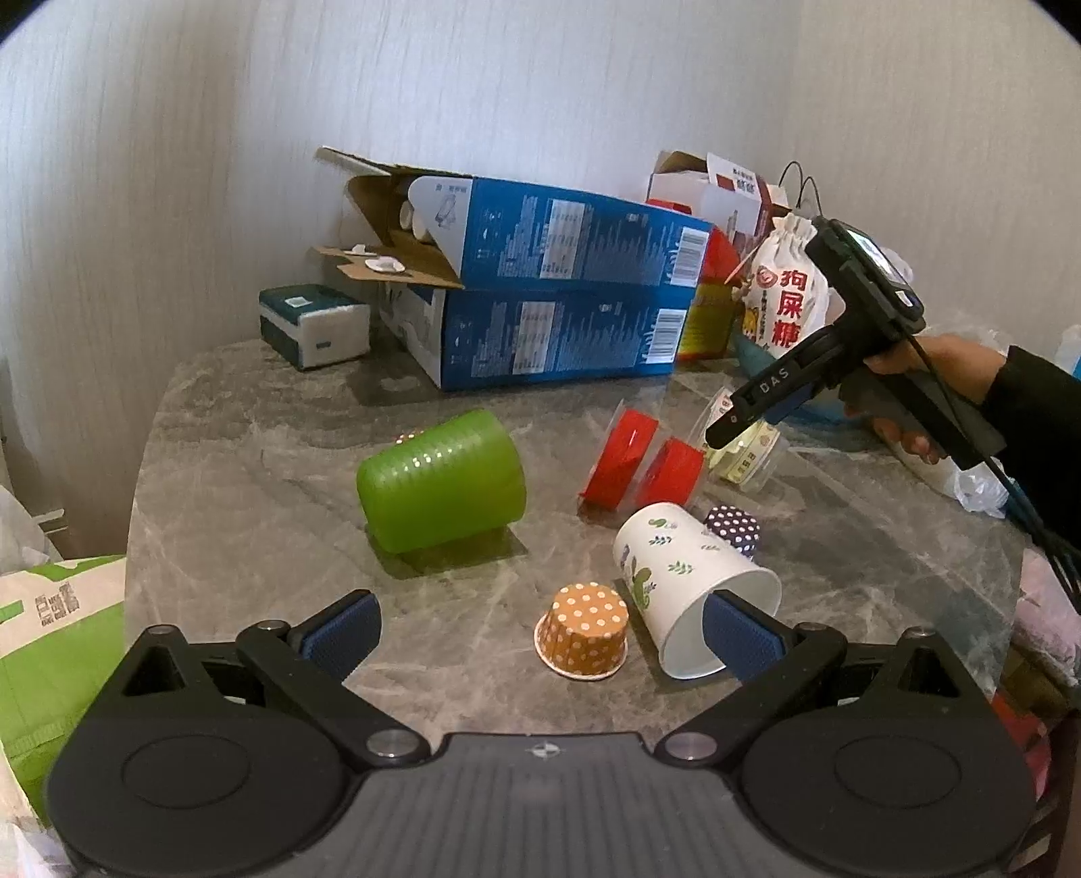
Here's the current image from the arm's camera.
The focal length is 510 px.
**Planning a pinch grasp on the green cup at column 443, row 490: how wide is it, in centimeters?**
6.6 centimeters

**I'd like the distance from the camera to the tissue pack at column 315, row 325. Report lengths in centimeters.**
46.1 centimeters

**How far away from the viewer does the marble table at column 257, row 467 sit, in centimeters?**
33.5 centimeters

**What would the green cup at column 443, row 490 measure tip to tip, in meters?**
0.092 meters

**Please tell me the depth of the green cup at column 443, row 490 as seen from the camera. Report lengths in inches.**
10.6 inches

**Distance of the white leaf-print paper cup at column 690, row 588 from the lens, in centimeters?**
21.5 centimeters

